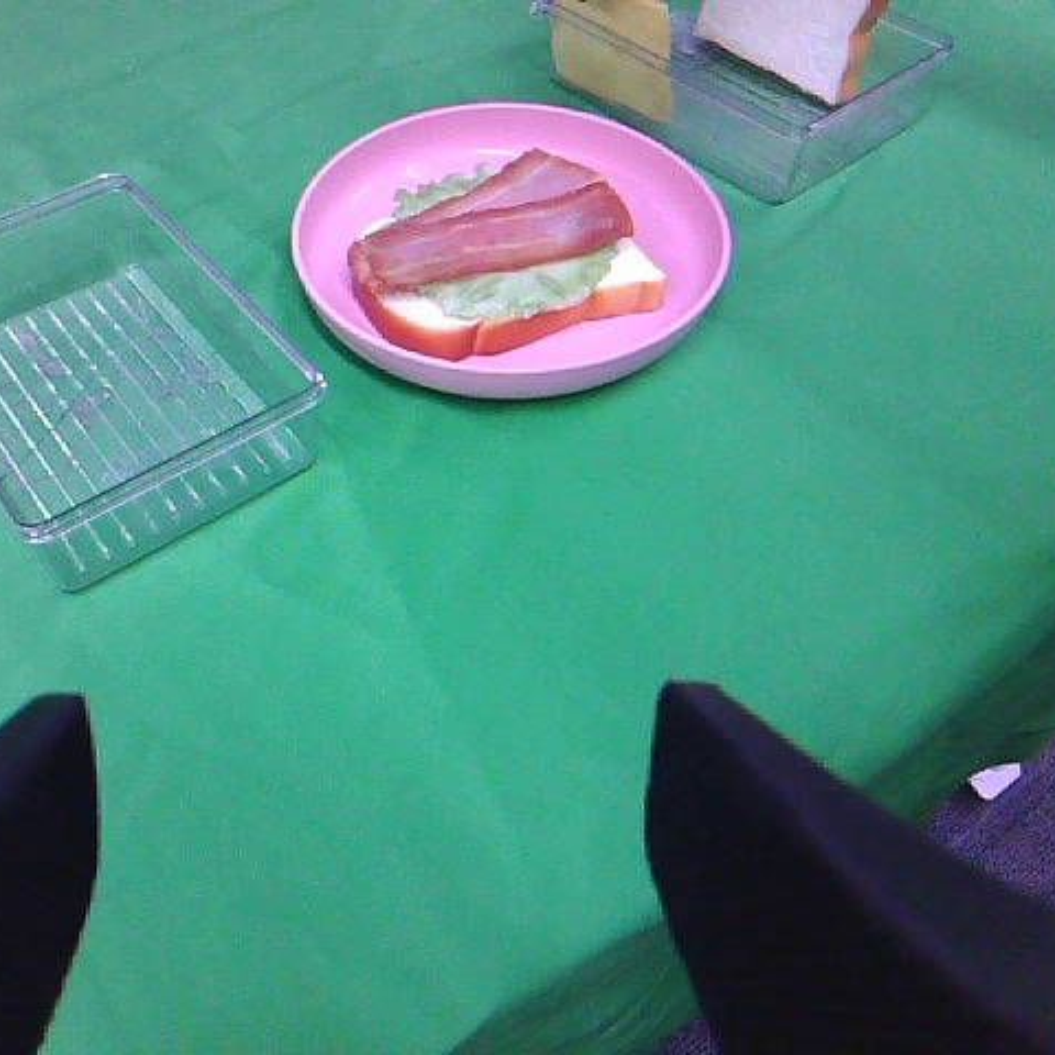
<question>How wide is the sandwich at pixel (486, 262), so I know how far to open the claw?
A. 209 mm
B. 138 mm</question>
<answer>B</answer>
<question>Using depth, how far is the bacon at pixel (407, 253) from the sandwich at pixel (486, 262)?
A. 38 mm
B. 106 mm
C. 63 mm</question>
<answer>A</answer>
<question>Can u tell how long the bacon at pixel (407, 253) is
A. 69 mm
B. 135 mm</question>
<answer>B</answer>
